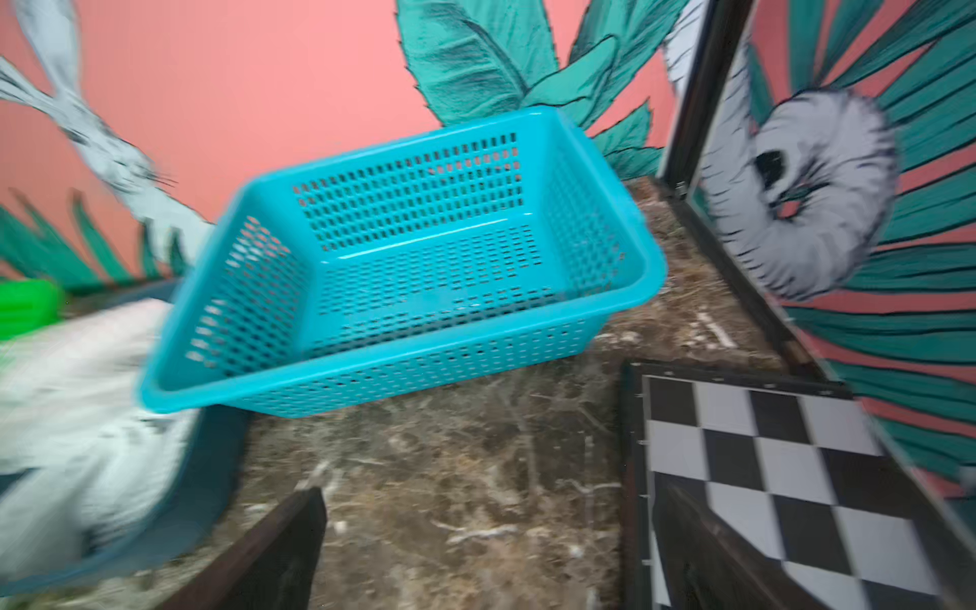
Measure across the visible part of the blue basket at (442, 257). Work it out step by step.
True size ≈ 34.9 cm
Edge pixels: (168, 320), (639, 211)
Apparent size = √((639 − 168)² + (320 − 211)²) = 483 px
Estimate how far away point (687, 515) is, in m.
0.079
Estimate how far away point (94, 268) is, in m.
0.478
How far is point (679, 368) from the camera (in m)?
0.254
